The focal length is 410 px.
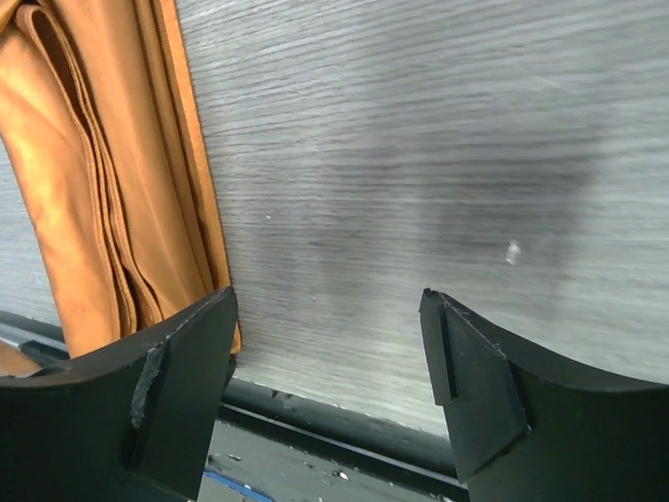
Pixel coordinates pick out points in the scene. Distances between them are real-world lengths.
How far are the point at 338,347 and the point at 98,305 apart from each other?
17.9 cm

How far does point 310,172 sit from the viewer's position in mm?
178

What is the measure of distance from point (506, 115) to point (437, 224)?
4.5 cm

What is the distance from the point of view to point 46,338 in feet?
1.27

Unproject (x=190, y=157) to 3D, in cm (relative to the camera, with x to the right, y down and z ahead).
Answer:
(-7.4, -4.8, 20.9)

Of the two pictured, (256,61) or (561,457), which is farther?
(256,61)

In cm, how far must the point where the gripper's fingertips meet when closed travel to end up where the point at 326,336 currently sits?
6.4

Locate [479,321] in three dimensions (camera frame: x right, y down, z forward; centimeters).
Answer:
(3.8, 1.9, 10.9)

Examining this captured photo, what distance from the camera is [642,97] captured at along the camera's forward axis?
11.5 centimetres

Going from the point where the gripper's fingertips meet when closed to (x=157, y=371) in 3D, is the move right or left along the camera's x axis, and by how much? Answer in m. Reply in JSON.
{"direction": "left", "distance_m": 0.035}

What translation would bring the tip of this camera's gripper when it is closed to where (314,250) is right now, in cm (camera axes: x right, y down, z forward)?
(-0.7, -1.8, 4.3)

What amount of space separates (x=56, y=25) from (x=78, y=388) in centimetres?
21.9

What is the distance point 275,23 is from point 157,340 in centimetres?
13.1

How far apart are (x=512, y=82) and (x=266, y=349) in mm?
180

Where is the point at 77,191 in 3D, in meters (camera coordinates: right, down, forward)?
(-0.164, -0.037, 0.258)

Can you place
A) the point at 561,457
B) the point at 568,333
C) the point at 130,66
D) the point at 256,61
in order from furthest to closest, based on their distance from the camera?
the point at 130,66 → the point at 256,61 → the point at 568,333 → the point at 561,457

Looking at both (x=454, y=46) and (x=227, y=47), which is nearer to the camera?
(x=454, y=46)

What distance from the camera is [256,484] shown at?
29.0cm

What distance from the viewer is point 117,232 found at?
25.2 centimetres

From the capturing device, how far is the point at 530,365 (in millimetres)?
79

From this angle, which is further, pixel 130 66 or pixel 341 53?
pixel 130 66

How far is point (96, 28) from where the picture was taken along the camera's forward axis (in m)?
0.19

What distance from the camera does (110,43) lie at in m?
0.20

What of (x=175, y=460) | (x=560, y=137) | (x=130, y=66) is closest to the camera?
(x=175, y=460)

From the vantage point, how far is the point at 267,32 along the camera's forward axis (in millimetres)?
164

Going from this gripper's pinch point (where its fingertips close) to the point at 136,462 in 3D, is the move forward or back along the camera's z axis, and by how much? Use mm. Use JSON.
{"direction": "back", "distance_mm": 71}

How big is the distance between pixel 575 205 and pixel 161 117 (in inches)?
7.38
